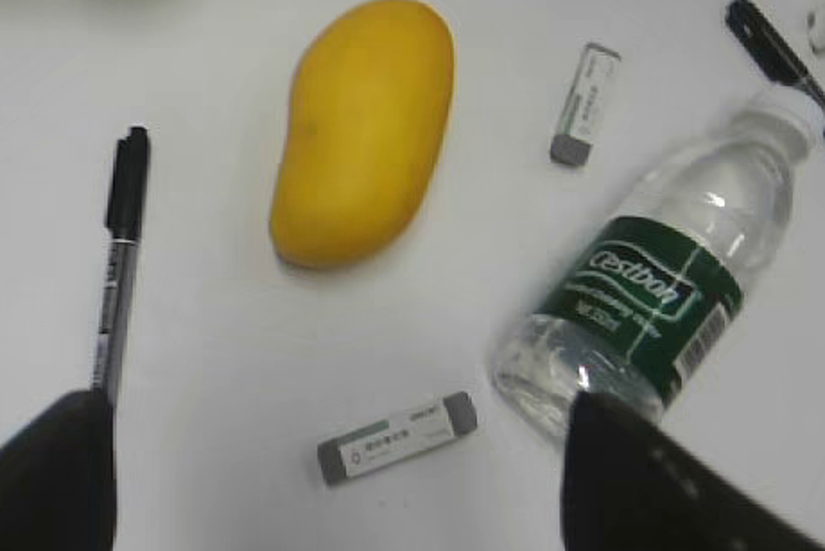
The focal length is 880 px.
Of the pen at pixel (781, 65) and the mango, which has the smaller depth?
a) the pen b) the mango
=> b
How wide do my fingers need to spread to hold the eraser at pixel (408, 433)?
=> 17 millimetres
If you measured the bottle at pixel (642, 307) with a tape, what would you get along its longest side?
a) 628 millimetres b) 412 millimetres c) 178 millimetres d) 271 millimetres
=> c
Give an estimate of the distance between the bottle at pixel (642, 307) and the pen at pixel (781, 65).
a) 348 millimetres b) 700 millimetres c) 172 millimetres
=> c
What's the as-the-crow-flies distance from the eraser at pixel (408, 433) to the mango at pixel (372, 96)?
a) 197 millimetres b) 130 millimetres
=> b
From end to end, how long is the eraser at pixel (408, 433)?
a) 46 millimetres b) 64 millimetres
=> b
